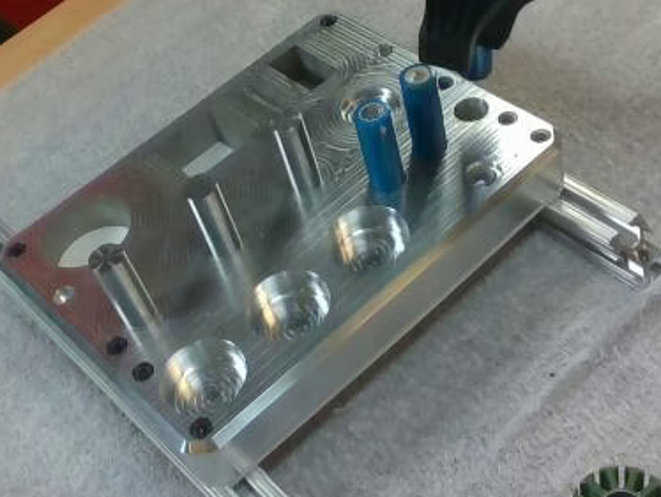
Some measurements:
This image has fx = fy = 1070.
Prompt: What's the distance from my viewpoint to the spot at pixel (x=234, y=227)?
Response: Approx. 52.6 cm.

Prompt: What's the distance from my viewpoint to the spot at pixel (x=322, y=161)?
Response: Approx. 55.9 cm.

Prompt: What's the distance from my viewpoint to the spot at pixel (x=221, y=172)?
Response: Approx. 57.1 cm.

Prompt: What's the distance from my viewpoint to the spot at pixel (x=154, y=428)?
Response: Approx. 48.3 cm.

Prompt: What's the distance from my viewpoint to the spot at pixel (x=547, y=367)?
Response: Approx. 51.7 cm.

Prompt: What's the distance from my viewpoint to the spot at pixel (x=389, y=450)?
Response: Approx. 50.6 cm.

